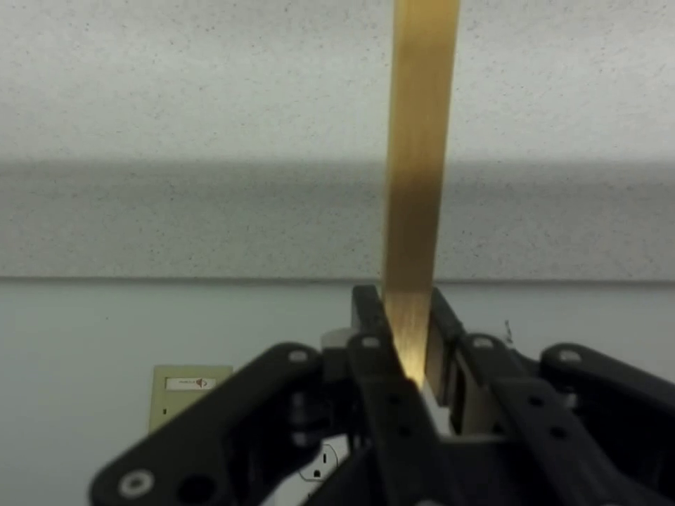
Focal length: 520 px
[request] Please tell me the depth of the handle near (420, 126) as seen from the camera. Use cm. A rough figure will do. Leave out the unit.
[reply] 12
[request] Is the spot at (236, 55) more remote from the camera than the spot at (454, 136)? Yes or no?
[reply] no
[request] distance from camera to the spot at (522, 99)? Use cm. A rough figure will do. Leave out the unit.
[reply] 39
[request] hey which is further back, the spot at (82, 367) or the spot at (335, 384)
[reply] spot at (82, 367)
